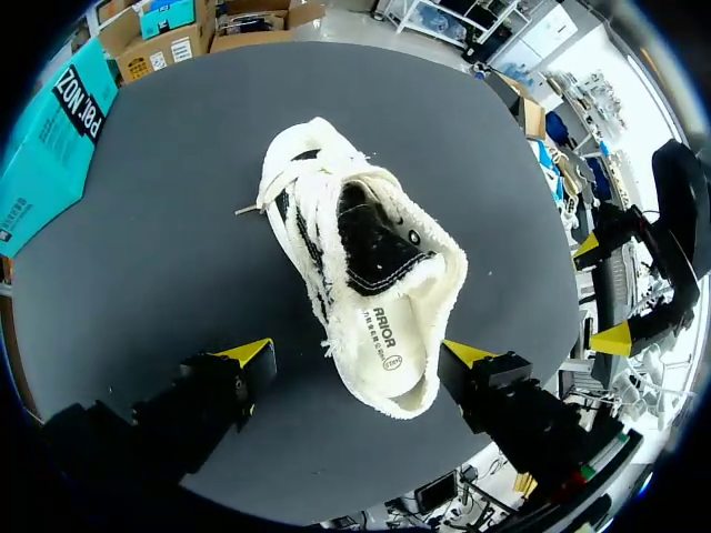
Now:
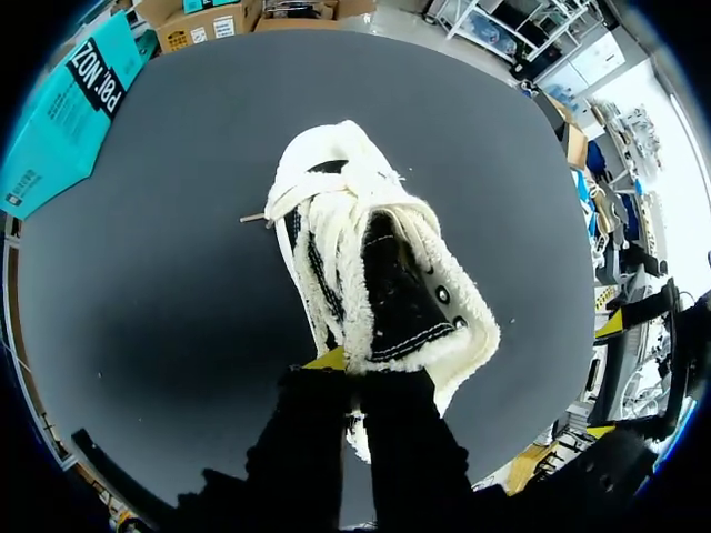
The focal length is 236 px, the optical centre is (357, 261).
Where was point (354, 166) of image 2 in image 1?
[327, 152]
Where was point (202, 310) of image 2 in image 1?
[209, 296]
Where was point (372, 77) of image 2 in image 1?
[333, 79]
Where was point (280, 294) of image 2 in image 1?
[279, 270]
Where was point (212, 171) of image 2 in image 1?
[204, 174]
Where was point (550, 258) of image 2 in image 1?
[516, 216]
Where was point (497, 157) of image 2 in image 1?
[452, 134]
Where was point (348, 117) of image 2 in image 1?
[317, 114]
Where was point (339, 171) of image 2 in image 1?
[315, 157]
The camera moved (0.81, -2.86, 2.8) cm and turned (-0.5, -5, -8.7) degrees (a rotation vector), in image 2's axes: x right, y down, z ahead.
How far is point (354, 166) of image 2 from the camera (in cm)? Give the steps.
Same point in image 1: (327, 152)
Lens distortion: too large to triangulate
Depth ≈ 12.8 cm
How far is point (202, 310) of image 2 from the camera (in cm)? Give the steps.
Same point in image 1: (209, 296)
Lens distortion: too large to triangulate
Depth ≈ 15.2 cm
